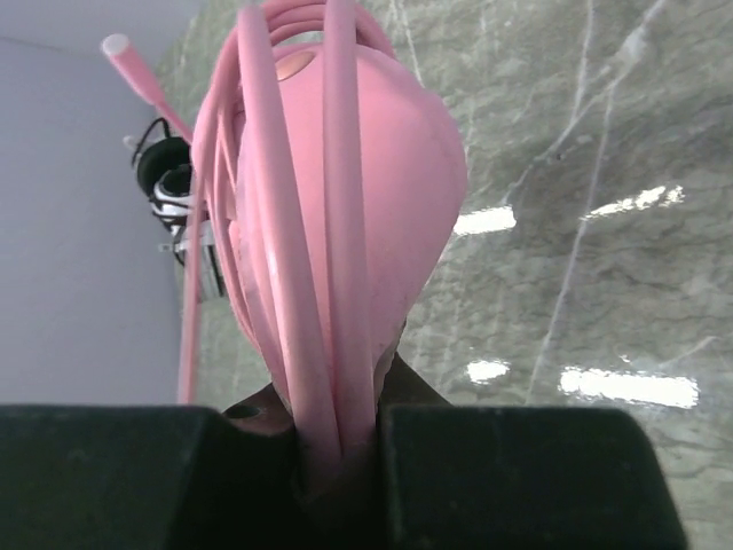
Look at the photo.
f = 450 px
> the surface at x=425, y=342 vs the surface at x=667, y=307, which is further away
Reply in plain English.
That's the surface at x=425, y=342.
> Depth to the surface at x=707, y=313, please. (Unit: mm) Reply in plain English.
I'd say 242 mm.
> Please report the distance between the lens and the surface at x=693, y=197. (Unit: mm) Reply in plain English.
The depth is 242 mm.
> Is it more than 200 mm from the camera to the surface at x=430, y=24? True or false?
True
